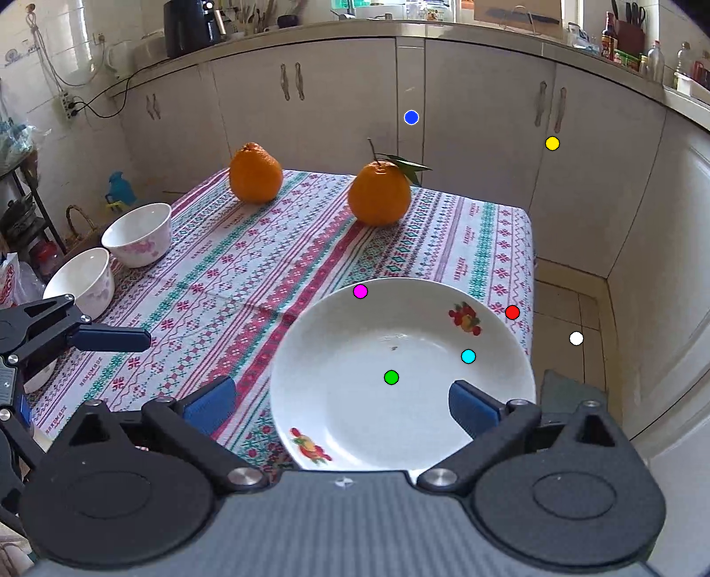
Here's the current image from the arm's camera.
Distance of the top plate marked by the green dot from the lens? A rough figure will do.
10 inches
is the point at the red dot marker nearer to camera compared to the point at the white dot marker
yes
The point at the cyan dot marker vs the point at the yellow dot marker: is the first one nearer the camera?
yes
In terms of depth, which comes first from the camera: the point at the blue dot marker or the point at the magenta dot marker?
the point at the magenta dot marker
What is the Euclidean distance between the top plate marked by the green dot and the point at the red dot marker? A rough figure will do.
6 inches
